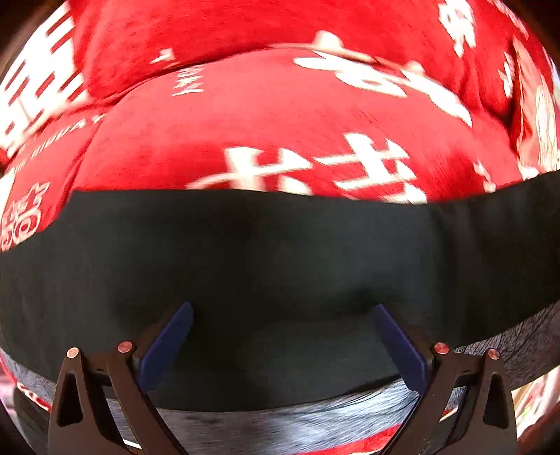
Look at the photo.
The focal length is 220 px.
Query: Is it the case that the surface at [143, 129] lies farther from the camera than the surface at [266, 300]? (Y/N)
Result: Y
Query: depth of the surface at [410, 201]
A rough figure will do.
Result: roughly 16 centimetres
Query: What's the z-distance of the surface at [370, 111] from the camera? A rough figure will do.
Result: roughly 20 centimetres
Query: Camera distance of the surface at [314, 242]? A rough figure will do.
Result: roughly 13 centimetres
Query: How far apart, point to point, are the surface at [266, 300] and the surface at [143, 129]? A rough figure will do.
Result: roughly 22 centimetres
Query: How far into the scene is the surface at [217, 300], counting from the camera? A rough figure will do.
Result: roughly 11 centimetres
